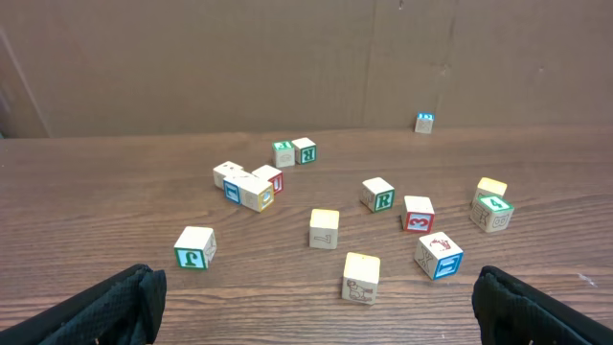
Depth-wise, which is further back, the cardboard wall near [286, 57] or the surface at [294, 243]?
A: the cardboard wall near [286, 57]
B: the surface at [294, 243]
A

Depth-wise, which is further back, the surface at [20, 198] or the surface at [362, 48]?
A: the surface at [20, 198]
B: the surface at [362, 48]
B

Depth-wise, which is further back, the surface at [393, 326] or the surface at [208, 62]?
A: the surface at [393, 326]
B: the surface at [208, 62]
B

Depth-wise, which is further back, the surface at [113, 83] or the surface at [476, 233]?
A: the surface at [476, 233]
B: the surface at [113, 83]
B

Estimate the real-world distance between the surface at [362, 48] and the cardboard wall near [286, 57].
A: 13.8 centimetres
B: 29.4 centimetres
A

